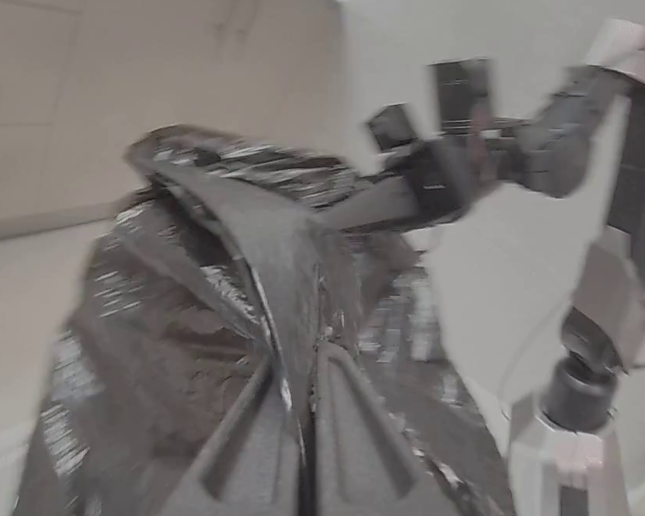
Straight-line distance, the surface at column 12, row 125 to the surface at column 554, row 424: 36 in.
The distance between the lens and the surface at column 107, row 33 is 23 in.
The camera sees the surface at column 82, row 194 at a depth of 32 in.
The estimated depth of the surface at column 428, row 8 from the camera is 38 in.
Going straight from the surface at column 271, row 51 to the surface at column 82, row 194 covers 25 in.
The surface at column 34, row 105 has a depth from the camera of 23 in.
